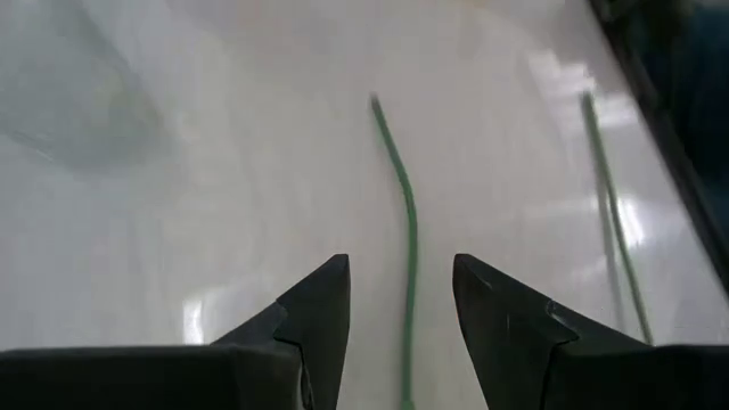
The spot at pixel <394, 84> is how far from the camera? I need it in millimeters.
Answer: 235 millimeters.
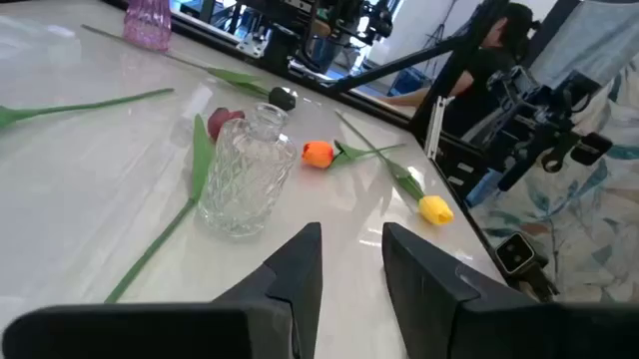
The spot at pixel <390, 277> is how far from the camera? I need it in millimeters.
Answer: 96 millimeters.
